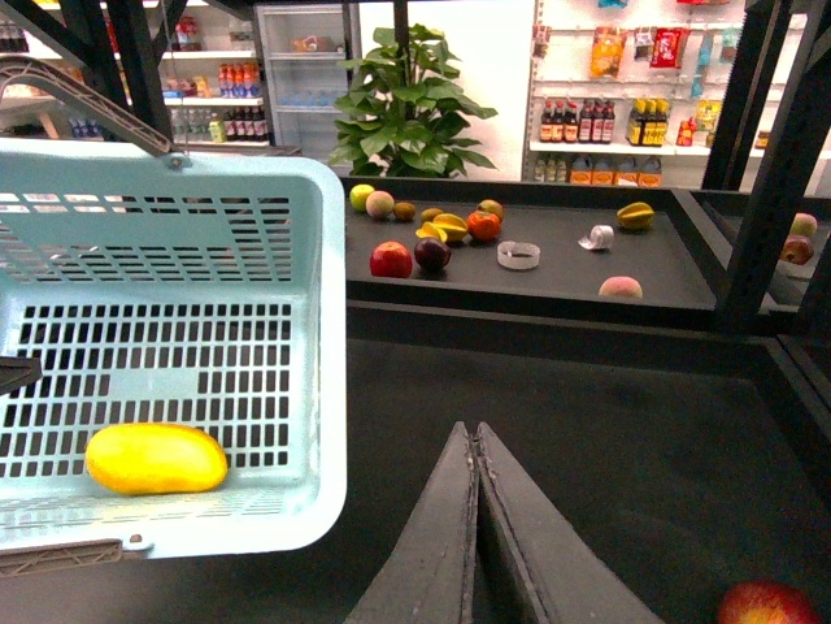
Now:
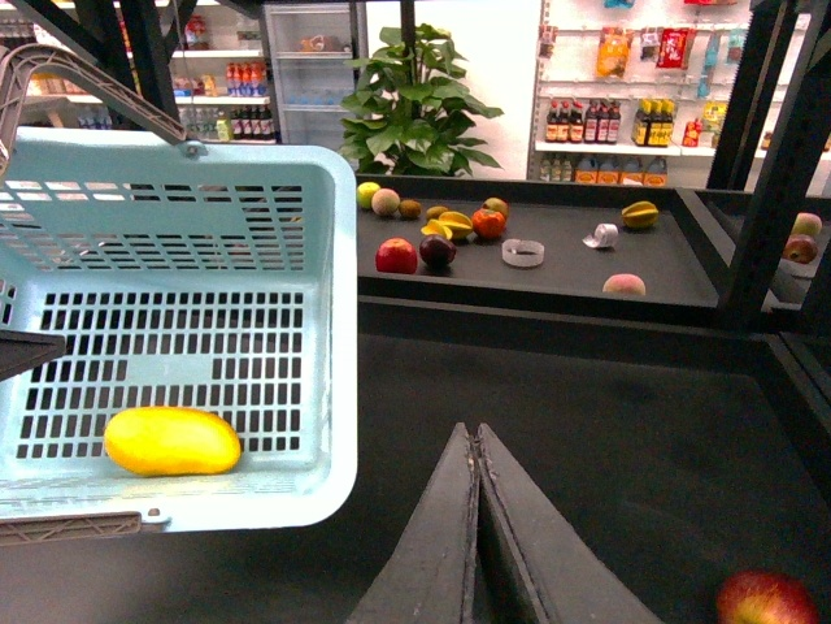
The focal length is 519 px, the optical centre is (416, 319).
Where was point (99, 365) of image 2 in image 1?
[80, 380]
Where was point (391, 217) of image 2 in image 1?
[386, 220]
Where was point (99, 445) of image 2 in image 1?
[80, 462]
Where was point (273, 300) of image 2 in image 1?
[260, 312]
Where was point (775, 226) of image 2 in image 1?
[773, 229]
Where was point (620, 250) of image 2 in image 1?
[615, 252]
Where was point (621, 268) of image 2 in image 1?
[617, 270]
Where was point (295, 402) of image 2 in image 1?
[283, 416]
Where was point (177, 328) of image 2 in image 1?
[161, 341]
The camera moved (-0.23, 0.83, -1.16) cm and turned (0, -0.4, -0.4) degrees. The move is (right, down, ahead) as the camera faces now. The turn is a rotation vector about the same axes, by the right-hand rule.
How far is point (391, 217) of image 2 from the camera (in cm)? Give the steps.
Match in image 1: (386, 220)
Lens distortion: small
With the camera's turn undone = (386, 220) rotated by (0, 0.4, 0.4) degrees = (390, 220)
Disparity in y = 220 − 217 = 3 px, too small to triangulate
Depth ≈ 144.8 cm
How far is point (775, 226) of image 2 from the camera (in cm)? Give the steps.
Match in image 1: (773, 229)
Lens distortion: small
With the camera's turn undone = (773, 229) rotated by (0, 0.4, 0.4) degrees = (779, 231)
Disparity in y = 231 − 226 = 5 px, too small to triangulate
Depth ≈ 73.7 cm
